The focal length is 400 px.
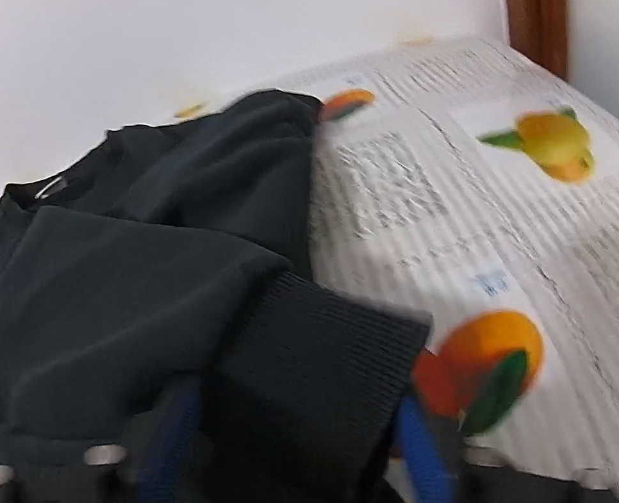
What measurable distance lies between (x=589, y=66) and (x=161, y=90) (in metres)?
0.47

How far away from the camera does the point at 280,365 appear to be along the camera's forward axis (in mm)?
120

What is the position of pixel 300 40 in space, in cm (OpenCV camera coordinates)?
(-0.8, -22.0, 37.1)

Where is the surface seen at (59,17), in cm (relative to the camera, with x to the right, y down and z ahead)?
(-25.5, -24.9, 29.7)

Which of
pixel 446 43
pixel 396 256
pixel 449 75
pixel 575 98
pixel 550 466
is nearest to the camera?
pixel 550 466

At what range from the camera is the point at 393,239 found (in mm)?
200

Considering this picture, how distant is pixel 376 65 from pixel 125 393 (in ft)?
1.14

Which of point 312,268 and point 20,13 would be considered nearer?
point 312,268

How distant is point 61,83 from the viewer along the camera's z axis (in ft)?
1.14

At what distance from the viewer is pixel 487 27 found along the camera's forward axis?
0.37m

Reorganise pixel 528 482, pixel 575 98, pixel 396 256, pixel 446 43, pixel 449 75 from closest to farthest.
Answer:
pixel 528 482 < pixel 396 256 < pixel 575 98 < pixel 449 75 < pixel 446 43

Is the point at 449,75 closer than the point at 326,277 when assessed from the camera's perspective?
No

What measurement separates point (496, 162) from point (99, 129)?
1.330 ft

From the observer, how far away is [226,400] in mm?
119

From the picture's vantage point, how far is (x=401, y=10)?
0.36 metres

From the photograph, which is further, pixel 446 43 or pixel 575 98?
pixel 446 43

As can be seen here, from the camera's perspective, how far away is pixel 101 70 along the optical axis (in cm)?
35.2

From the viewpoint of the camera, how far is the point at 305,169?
22.3 centimetres

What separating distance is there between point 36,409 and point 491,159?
27.4cm

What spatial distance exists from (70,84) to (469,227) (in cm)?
41.8

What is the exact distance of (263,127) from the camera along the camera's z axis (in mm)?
238

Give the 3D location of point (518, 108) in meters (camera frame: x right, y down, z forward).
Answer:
(0.154, -0.107, 0.249)

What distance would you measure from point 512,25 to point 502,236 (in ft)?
1.12
